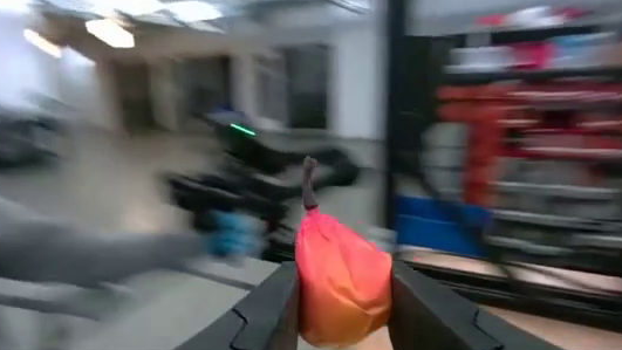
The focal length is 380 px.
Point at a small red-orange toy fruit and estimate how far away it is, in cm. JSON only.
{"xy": [343, 290], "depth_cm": 9.3}
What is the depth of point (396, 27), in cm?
53.5
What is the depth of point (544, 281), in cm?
58.5
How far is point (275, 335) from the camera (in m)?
0.07
